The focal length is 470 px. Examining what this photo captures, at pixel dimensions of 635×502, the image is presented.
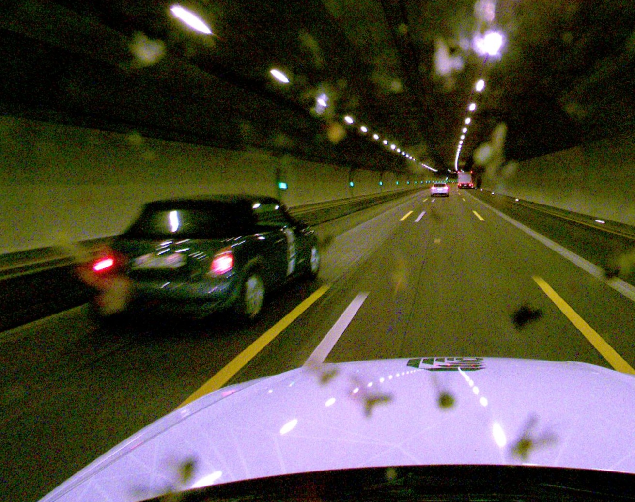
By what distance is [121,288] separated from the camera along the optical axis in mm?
4262

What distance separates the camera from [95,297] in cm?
430

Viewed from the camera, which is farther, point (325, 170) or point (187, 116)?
point (325, 170)

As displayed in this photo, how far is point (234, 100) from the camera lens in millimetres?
18873

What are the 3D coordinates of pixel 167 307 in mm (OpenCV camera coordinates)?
(-1110, 416, 4258)

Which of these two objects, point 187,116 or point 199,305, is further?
point 187,116

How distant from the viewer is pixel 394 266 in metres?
8.47

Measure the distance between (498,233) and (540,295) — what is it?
7193 mm

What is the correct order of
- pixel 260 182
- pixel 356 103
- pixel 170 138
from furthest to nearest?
pixel 260 182, pixel 356 103, pixel 170 138

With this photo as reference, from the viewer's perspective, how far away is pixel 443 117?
83.9ft

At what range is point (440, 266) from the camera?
26.8 feet

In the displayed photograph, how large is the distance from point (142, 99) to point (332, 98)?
24.1 feet

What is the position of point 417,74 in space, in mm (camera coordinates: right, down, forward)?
(3432, -6011, 15488)

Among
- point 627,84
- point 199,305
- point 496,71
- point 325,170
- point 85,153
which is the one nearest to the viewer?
point 199,305

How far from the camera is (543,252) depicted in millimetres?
9120

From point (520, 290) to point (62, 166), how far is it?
39.8 ft

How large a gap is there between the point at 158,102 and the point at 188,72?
71.2 inches

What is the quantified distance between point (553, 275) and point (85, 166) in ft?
41.2

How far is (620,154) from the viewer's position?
13888mm

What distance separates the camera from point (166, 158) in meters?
17.8

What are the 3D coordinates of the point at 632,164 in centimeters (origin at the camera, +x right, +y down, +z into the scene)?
(999, -257, 1294)

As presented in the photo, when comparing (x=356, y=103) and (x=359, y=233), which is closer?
(x=359, y=233)

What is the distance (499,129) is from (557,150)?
8.08 metres
